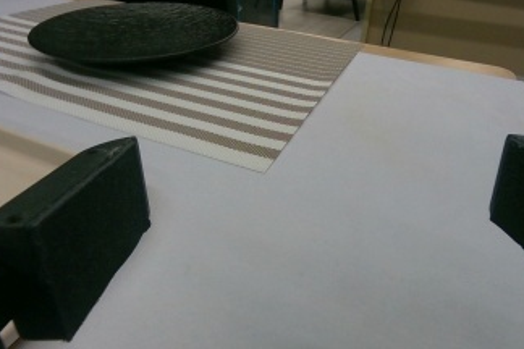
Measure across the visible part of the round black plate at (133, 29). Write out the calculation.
True size ≈ 20.1 cm
Opposite edges: (28, 39), (236, 27)
Size in pixels = √((236 - 28)² + (39 - 27)²) = 208 px
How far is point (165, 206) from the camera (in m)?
0.196
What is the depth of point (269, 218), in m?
0.190
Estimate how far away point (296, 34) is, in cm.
46.8
